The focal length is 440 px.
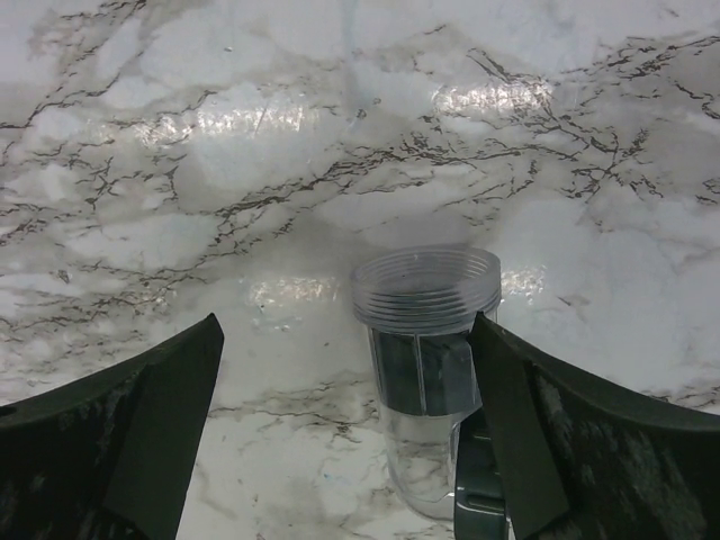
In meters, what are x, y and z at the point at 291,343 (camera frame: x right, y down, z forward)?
(-0.035, 0.035, 0.217)

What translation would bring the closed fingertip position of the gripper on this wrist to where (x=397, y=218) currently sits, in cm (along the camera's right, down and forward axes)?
(2.1, -4.3, 4.5)

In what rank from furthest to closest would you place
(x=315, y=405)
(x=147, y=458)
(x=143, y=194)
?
(x=315, y=405)
(x=143, y=194)
(x=147, y=458)

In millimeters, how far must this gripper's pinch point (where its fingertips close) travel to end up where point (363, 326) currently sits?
63

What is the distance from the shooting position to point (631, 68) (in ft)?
0.555

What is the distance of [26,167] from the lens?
20.0 centimetres

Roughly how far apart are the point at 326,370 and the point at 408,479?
0.255ft

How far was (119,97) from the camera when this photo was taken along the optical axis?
188 millimetres

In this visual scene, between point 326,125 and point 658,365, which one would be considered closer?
point 326,125

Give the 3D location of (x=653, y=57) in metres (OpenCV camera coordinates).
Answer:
(0.111, -0.082, 0.168)

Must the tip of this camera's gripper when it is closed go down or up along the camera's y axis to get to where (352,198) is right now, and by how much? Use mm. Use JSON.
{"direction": "up", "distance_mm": 52}

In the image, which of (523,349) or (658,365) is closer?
(523,349)

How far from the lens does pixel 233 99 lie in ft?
0.605

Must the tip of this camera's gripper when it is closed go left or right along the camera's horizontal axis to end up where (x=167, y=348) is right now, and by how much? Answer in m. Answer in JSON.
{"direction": "left", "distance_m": 0.045}

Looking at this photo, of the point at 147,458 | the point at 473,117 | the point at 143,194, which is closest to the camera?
the point at 147,458

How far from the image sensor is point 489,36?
0.557ft

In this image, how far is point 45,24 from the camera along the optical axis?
0.594 feet

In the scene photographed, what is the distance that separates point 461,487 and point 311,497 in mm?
113

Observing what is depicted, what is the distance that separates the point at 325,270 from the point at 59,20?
0.151m

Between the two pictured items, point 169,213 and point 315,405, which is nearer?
point 169,213

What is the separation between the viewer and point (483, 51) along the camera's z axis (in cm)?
17.2

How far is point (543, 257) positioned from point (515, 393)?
0.103 meters

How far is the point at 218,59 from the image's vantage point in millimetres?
180

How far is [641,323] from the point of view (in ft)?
0.656

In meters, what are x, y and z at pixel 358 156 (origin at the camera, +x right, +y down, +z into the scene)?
(-0.002, -0.049, 0.188)

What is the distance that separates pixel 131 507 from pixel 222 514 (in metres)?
0.190

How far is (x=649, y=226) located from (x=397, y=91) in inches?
4.77
